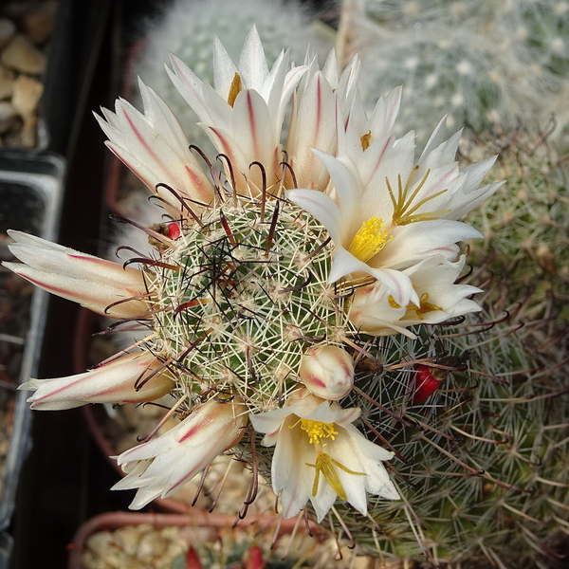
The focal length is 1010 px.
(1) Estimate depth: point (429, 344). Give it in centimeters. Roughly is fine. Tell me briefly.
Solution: About 17 cm from the camera.
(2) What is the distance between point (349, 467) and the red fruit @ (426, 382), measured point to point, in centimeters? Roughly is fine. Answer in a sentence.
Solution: That's roughly 2 cm.
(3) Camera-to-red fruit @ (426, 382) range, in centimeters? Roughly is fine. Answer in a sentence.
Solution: I'd say 17 cm.
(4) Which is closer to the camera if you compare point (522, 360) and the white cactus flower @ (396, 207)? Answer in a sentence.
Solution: That would be the white cactus flower @ (396, 207).
